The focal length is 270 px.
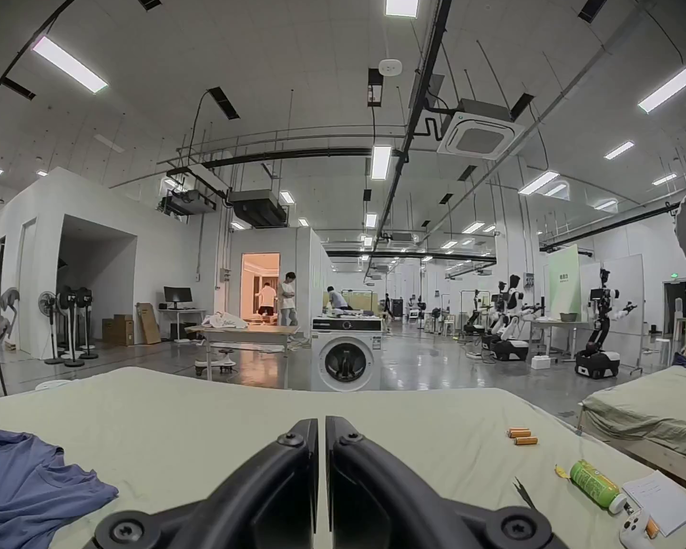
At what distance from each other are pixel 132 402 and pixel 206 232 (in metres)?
6.893

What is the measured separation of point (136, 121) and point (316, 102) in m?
4.522

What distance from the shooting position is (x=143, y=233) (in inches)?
191.39

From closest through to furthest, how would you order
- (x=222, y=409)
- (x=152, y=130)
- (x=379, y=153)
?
(x=222, y=409) → (x=379, y=153) → (x=152, y=130)

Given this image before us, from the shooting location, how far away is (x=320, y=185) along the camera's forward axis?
8927mm

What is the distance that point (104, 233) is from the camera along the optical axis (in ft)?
13.547

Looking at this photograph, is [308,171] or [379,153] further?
[308,171]

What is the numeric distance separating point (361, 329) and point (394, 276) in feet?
21.259

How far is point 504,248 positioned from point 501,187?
1735 millimetres

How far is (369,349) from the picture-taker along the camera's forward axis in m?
2.186

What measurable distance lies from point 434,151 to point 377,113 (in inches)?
69.85

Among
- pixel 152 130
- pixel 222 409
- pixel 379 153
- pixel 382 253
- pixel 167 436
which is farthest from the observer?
pixel 382 253

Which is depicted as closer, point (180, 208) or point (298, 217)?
point (180, 208)

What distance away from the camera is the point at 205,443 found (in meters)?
0.574

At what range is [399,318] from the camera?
8103mm

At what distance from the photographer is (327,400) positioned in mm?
1009

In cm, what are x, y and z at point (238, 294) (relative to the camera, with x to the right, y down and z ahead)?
(-294.7, 53.0, 723.2)

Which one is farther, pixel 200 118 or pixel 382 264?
pixel 382 264

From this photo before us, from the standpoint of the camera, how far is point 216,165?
473.1cm

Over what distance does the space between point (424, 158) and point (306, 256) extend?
4.468 m

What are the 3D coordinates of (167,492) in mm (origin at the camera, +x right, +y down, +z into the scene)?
(-348, 428, 340)

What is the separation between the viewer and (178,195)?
5.658 metres

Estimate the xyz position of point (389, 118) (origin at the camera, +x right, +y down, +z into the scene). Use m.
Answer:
(1.129, -3.728, 5.769)
